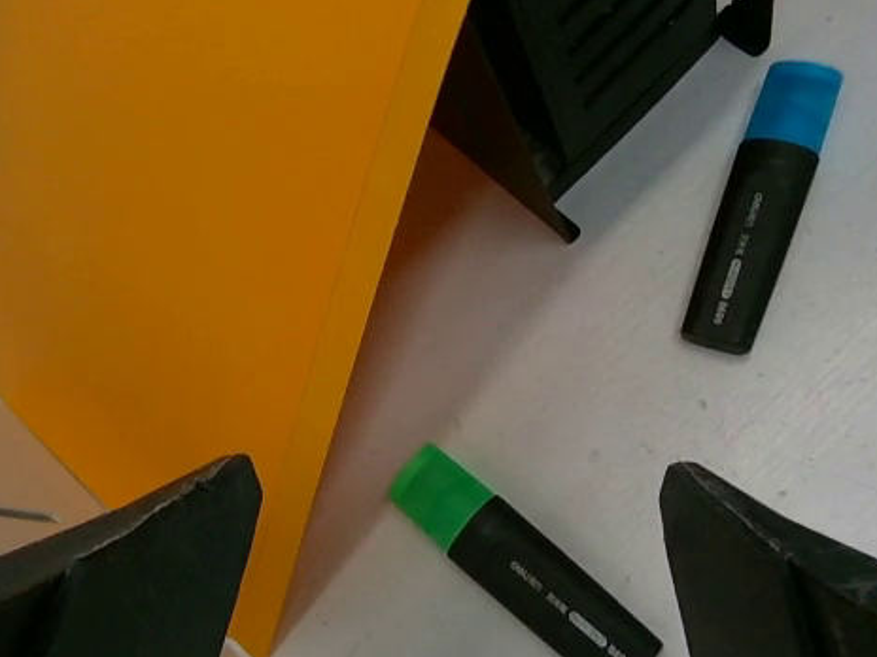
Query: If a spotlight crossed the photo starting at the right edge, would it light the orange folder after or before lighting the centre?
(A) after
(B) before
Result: A
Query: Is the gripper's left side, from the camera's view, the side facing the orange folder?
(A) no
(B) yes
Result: B
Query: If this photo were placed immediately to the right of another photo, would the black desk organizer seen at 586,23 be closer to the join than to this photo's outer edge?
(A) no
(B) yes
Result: A
